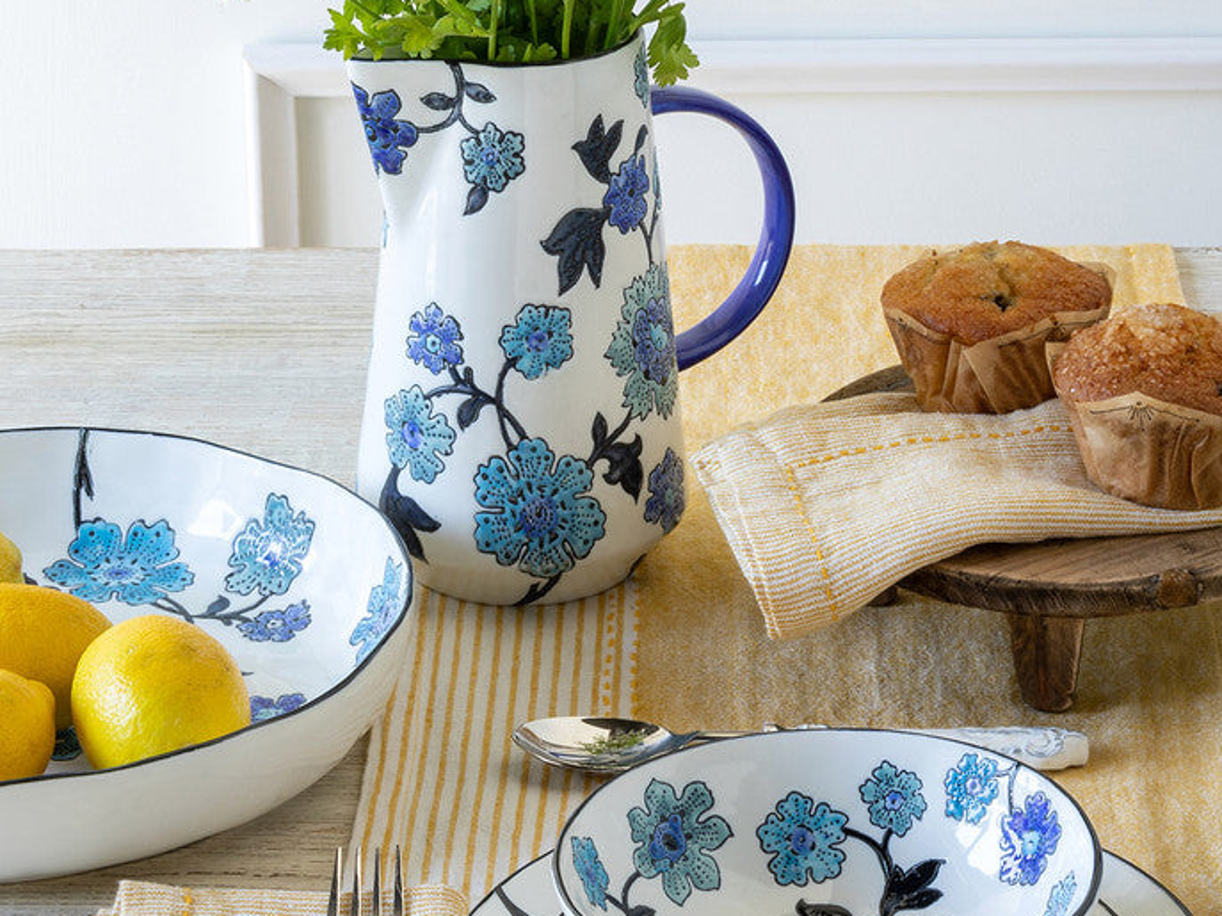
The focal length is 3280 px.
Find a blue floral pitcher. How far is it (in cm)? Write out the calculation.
Location: (532, 319)
Edge pixels: (523, 602), (545, 63)
Apparent span = √((545 − 523)² + (602 − 63)²) = 539 px
Actual span ≈ 23.4 cm
Depth = focal length × actual span / apparent span = 3280 × 23.4 / 539 = 142.4 cm
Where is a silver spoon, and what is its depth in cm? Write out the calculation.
Location: (659, 742)
Edge pixels: (513, 742), (1085, 742)
Apparent span = 1085 − 513 = 572 px
Actual span ≈ 23.4 cm
Depth = focal length × actual span / apparent span = 3280 × 23.4 / 572 = 134.2 cm
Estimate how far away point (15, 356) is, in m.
1.785
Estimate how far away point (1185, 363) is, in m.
1.449
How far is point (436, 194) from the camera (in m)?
1.411
